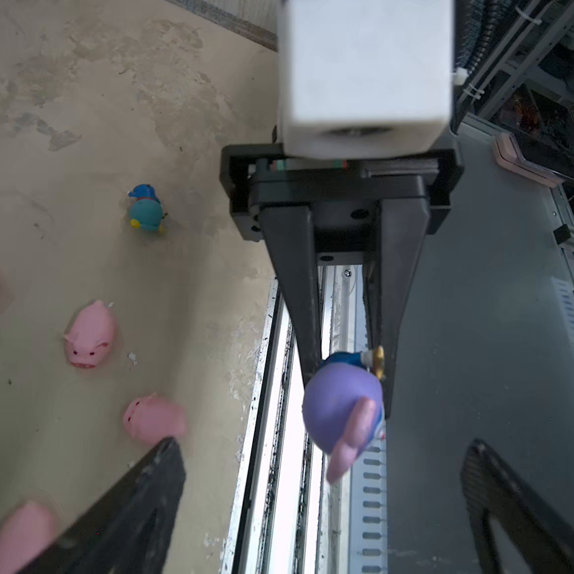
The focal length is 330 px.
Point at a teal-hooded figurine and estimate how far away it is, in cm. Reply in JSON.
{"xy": [145, 211], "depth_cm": 33.1}
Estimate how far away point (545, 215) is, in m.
0.66
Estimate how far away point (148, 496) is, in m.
0.07
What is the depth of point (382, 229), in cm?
12.8
